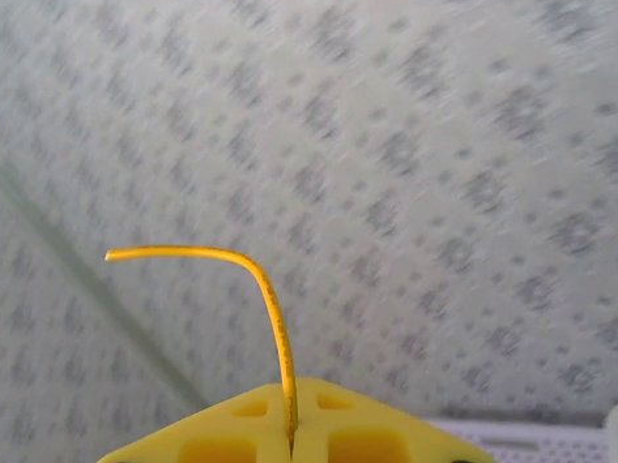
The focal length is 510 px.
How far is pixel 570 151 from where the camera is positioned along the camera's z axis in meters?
0.43

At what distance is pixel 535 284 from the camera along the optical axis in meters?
0.53

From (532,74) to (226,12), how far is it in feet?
0.92

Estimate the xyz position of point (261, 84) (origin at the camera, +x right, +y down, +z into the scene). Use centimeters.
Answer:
(-4.8, -15.1, 51.4)

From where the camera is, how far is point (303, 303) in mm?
708

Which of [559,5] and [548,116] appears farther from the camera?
[548,116]

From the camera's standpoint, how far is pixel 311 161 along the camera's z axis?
0.55 metres

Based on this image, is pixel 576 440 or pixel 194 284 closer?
pixel 576 440

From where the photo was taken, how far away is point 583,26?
37.0 centimetres

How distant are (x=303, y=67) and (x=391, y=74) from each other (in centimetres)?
8.6

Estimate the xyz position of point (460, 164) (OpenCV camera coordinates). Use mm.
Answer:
(141, -62, 480)

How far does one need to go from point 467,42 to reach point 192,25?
0.27m

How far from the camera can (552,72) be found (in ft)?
1.30

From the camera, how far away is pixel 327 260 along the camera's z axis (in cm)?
63.6

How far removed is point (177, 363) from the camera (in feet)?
3.29

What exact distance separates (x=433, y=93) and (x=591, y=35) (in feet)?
0.41

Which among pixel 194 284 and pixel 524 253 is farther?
pixel 194 284

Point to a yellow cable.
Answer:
(267, 291)
